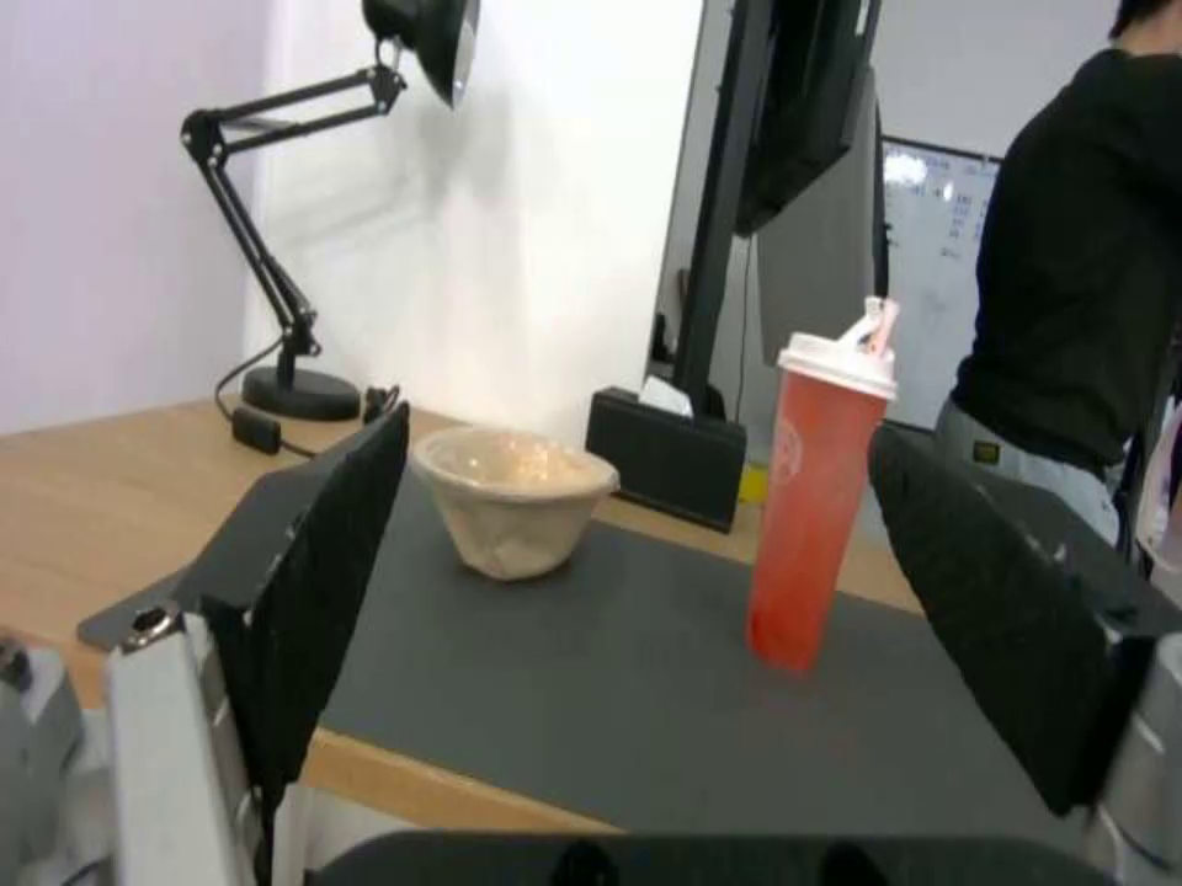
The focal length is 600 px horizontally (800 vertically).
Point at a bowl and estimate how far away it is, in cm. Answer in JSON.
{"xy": [515, 494], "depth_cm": 42.7}
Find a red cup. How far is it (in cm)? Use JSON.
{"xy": [835, 389], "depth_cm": 41.7}
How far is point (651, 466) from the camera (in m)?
0.763
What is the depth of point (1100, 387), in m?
1.091
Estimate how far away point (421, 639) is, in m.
0.390
